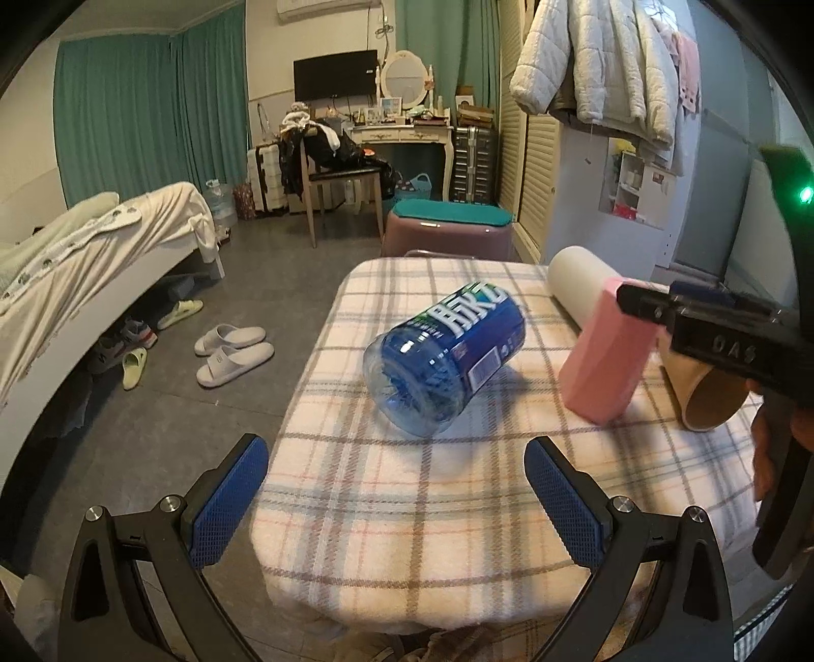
Q1. I'm curious how wide the blue plastic bottle @ <428, 366> is. Answer in centimetres. Leave out the unit.
A1. 5.8

Q2. Depth to the pink cup @ <600, 373>, please. Answer in centimetres. Leave out the unit.
A2. 18.3

